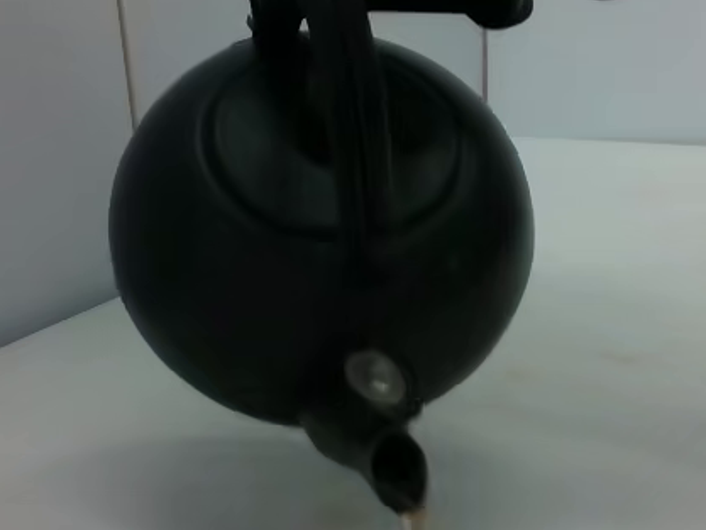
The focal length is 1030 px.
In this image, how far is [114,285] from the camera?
0.550 meters

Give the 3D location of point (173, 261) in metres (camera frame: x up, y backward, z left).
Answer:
(0.001, -0.241, 0.042)

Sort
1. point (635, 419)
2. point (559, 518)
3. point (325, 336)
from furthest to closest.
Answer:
point (635, 419)
point (559, 518)
point (325, 336)

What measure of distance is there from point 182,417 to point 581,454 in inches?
6.03

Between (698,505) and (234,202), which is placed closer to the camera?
(234,202)

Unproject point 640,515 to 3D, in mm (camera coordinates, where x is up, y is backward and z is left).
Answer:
(-78, -327, -89)

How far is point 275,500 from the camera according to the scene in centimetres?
34.4

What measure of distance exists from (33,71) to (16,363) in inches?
5.44

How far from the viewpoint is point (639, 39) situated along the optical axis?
0.783 m

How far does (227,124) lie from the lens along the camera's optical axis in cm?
24.3

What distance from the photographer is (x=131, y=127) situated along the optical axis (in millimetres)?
541

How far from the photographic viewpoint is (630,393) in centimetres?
40.8

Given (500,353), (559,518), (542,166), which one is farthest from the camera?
(542,166)

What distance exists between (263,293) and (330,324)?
0.056 feet

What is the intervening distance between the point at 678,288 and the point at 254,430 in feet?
0.769

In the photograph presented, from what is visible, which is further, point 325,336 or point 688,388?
point 688,388

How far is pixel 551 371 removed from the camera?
1.414 ft

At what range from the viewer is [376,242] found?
0.230 m

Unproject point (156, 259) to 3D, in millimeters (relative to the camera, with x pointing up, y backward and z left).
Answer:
(1, -244, 47)

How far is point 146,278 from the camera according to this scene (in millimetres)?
247

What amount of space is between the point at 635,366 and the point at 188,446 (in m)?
0.184

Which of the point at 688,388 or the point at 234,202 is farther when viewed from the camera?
the point at 688,388

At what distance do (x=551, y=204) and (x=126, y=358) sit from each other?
12.65 inches
